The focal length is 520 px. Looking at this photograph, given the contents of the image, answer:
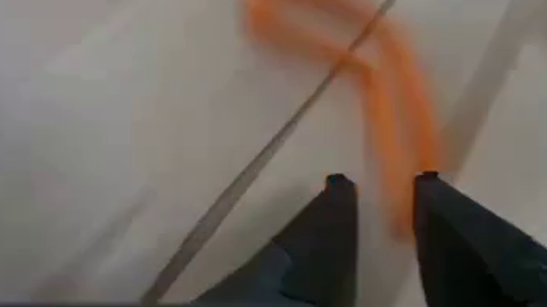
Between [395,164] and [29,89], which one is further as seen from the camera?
[395,164]

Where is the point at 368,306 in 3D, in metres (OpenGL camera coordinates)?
(0.022, -0.034, -0.117)

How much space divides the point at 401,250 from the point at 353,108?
3.7 centimetres

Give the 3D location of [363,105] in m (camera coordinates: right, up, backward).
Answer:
(0.023, 0.012, -0.129)

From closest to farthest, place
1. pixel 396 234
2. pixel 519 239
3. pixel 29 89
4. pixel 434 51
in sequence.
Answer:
pixel 519 239
pixel 29 89
pixel 396 234
pixel 434 51

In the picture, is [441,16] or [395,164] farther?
[441,16]

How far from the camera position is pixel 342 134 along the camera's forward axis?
125 mm

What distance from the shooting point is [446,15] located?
0.152m

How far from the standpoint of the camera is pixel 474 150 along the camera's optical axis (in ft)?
0.471

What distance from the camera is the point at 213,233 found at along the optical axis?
0.105 metres

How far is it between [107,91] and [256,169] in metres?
0.034

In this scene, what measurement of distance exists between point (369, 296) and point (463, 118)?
0.198 feet

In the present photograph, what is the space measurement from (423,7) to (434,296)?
9.4 centimetres

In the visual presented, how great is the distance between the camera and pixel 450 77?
0.481 feet

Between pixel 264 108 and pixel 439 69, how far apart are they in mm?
60

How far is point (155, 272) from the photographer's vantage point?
0.325 feet

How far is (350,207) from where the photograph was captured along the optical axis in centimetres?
8.9

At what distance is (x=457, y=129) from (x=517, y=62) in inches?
1.71

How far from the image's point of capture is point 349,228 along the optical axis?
8.2 cm

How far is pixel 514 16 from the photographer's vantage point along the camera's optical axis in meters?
0.169

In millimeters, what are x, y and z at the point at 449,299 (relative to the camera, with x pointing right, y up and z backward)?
(28, -23, -80)

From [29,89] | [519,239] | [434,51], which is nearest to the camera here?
[519,239]

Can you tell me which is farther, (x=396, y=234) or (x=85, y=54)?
(x=396, y=234)
